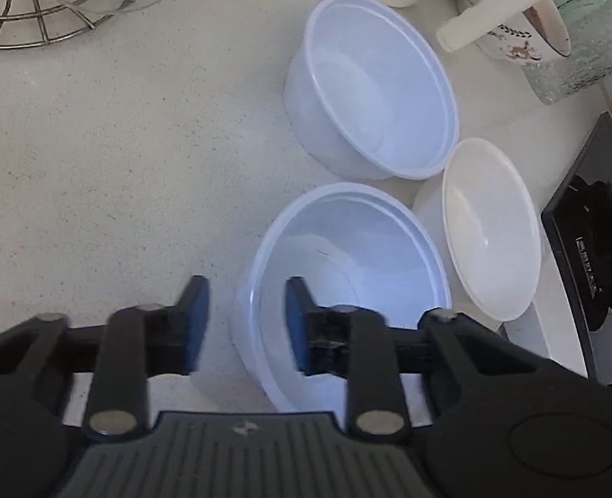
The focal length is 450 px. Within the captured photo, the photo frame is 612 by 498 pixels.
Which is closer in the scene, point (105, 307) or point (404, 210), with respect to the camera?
point (105, 307)

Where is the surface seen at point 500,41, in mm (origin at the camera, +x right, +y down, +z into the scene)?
(197, -192, 381)

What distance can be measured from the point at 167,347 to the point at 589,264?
50.0 cm

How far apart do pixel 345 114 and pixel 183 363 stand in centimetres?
21.9

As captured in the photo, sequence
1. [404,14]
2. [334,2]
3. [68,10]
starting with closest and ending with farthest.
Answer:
[68,10]
[334,2]
[404,14]

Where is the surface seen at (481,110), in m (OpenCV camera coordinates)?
(0.165, -0.121, 0.383)

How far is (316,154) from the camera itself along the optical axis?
0.251 metres

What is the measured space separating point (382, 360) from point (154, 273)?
139mm

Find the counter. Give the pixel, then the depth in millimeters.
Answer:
(37, 141), 173 millimeters

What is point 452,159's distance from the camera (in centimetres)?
27.4

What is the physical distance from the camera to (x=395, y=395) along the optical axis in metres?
0.073

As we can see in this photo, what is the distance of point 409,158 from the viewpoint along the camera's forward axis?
27.0 centimetres

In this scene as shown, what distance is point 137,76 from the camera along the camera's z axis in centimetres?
20.5

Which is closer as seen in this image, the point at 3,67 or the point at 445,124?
the point at 3,67

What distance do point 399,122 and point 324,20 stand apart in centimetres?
8.9

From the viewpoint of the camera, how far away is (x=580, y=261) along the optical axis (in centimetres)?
42.9

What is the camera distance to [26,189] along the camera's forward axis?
0.167 meters

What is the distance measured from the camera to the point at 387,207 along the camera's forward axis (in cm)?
21.8

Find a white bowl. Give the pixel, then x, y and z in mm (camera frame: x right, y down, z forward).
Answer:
[491, 226], at (141, -13, 324)
